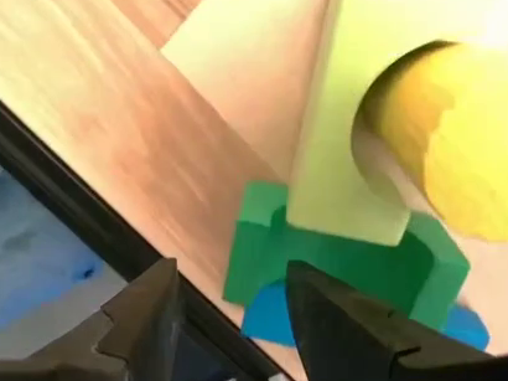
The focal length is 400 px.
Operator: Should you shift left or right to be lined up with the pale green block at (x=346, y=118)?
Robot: The answer is right.
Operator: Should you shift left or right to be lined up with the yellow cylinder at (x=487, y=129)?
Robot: The answer is right.
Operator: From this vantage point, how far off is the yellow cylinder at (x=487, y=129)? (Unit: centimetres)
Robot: The yellow cylinder at (x=487, y=129) sits about 5.7 centimeters away.
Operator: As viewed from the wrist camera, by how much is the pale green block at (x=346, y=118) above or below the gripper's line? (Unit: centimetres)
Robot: It's 4.3 centimeters up.
